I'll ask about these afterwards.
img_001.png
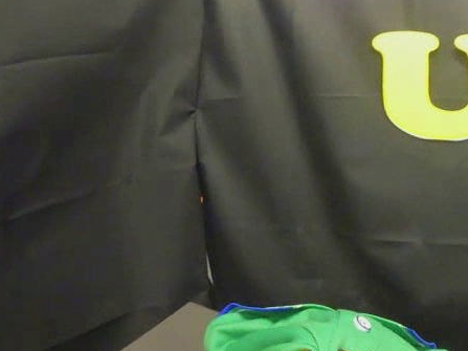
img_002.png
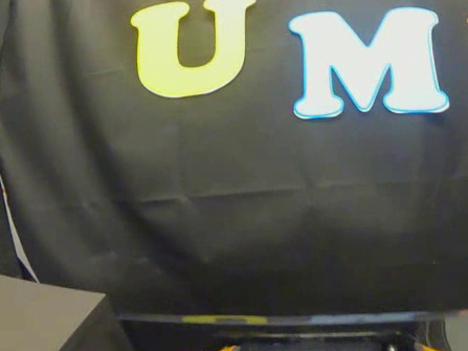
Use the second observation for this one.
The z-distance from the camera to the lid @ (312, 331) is 251 mm.
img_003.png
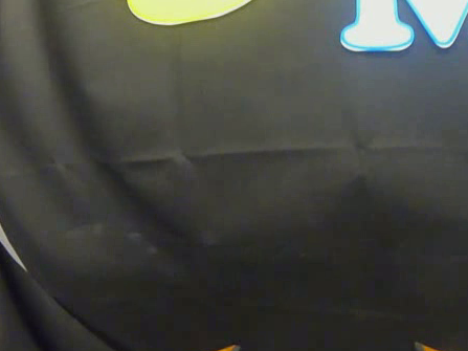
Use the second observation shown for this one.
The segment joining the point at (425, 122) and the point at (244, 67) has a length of 459 mm.
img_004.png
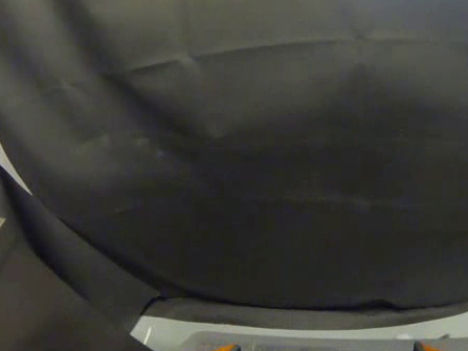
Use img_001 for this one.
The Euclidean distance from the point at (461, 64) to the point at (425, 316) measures 756 mm.
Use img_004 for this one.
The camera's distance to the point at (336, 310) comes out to 1021 mm.
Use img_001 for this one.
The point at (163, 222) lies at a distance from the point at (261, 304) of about 393 mm.
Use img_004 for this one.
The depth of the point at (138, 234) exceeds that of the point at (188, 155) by 189 mm.
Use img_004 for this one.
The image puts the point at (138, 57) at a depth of 658 mm.
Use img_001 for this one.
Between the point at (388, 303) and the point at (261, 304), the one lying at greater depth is the point at (261, 304).
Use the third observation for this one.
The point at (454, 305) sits 554 mm from the camera.
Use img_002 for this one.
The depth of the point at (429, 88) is 689 mm.
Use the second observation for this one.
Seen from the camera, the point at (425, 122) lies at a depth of 702 mm.
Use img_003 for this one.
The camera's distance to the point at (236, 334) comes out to 753 mm.
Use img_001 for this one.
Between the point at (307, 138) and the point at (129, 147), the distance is 455 mm.
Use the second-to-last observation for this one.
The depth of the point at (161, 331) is 830 mm.
